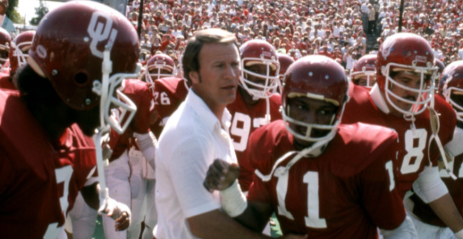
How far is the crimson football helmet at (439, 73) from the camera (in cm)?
1073.4
